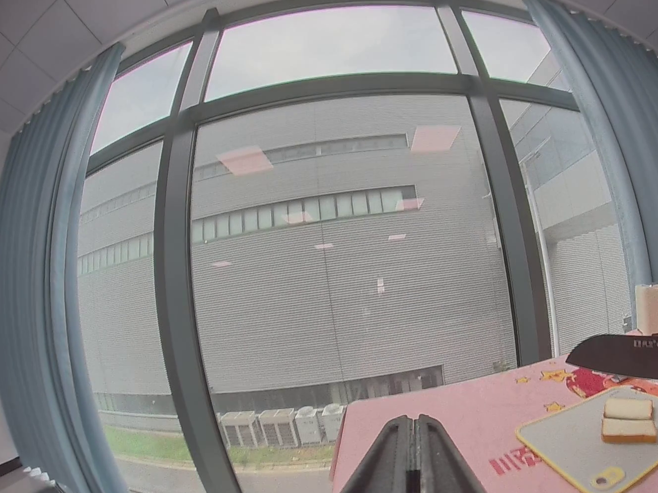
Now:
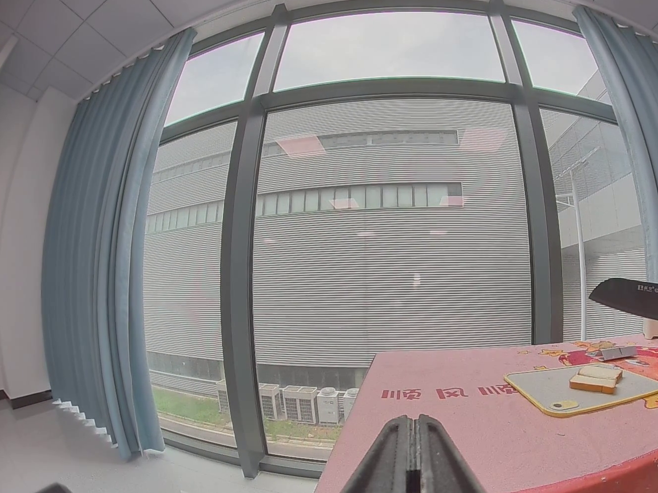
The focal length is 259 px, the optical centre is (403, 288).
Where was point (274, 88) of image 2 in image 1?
[204, 99]
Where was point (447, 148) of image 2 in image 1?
[398, 151]
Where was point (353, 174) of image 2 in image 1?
[305, 187]
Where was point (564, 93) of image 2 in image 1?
[519, 82]
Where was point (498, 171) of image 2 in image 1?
[460, 169]
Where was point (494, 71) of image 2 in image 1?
[445, 63]
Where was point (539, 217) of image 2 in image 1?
[510, 215]
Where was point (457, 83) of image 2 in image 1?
[407, 76]
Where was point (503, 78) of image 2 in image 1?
[456, 69]
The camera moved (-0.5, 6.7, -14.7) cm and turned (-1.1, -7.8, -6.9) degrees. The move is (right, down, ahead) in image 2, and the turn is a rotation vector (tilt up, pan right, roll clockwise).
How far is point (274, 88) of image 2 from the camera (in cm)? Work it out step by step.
Same point in image 1: (204, 99)
Lens distortion: too large to triangulate
Estimated depth ≈ 119.1 cm
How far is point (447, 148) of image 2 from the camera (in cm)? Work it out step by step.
Same point in image 1: (398, 151)
Lens distortion: too large to triangulate
Estimated depth ≈ 119.4 cm
